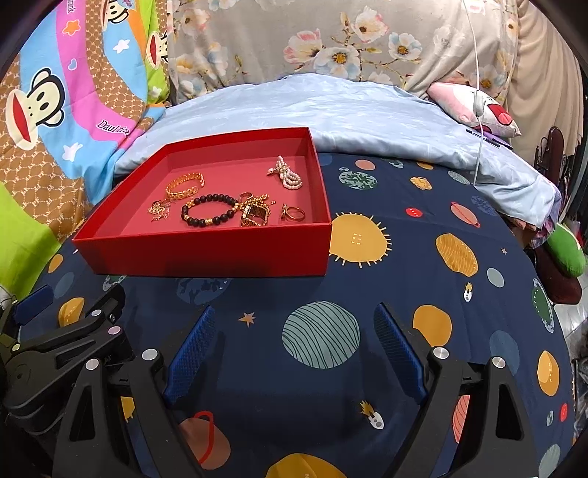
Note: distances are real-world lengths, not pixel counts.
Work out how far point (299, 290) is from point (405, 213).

Approximately 151 mm

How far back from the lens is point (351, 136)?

Approximately 325 mm

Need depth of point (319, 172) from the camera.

Approximately 189 mm

